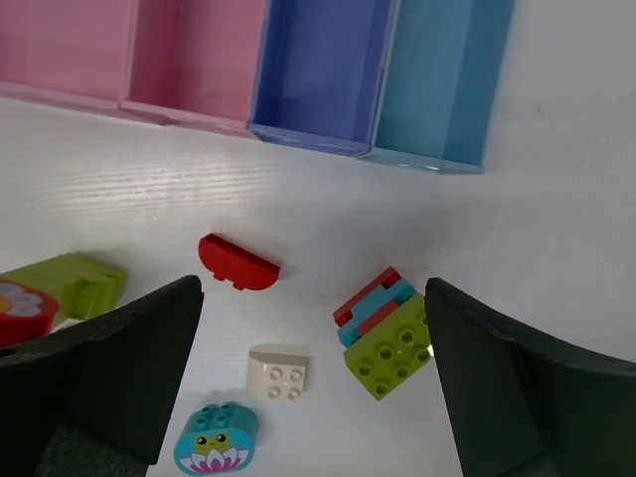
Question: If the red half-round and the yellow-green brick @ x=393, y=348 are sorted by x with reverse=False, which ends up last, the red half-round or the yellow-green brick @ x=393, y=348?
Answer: the yellow-green brick

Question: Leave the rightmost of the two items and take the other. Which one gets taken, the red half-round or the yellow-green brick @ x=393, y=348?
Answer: the red half-round

